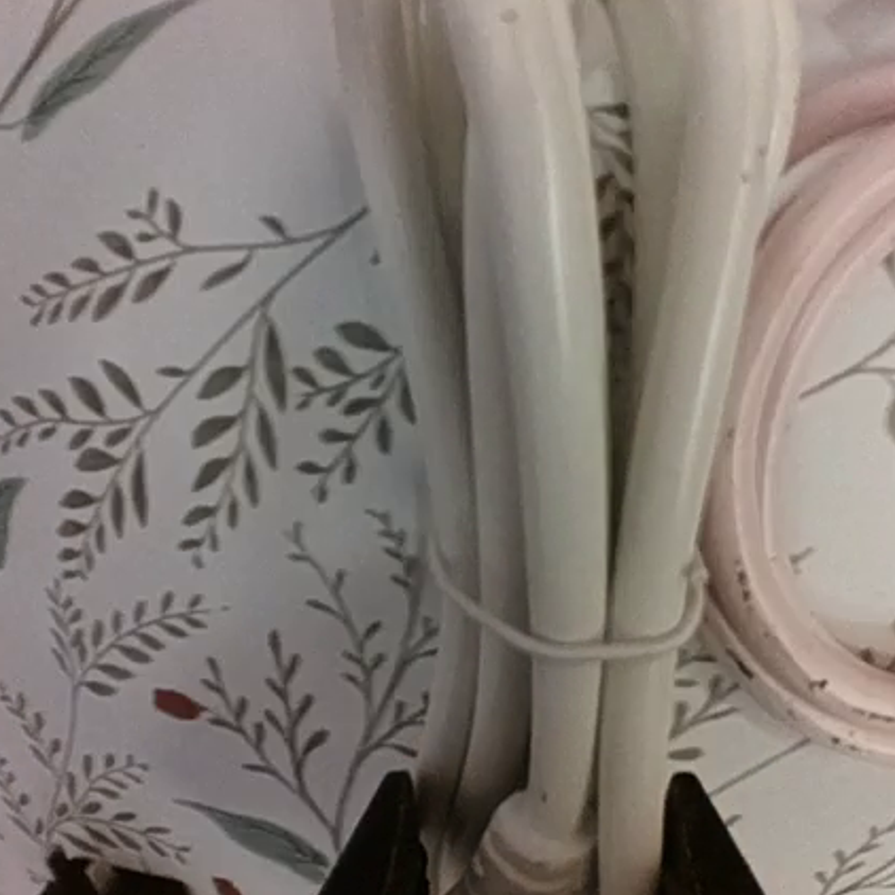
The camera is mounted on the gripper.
**What distance separates the point @ column 522, row 874 from the camera? (Unit: millimeters)**
73 mm

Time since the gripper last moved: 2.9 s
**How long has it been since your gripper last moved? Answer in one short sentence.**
My gripper last moved 2.9 s ago.

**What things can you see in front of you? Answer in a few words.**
Bundled white cable, pink coil, leaf-patterned surface, dark gripper tips

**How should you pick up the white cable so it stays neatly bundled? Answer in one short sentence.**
Grip the folded strands together near the tie and lift gently without pulling a single loop loose.

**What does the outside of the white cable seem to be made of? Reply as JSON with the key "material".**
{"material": "plastic"}

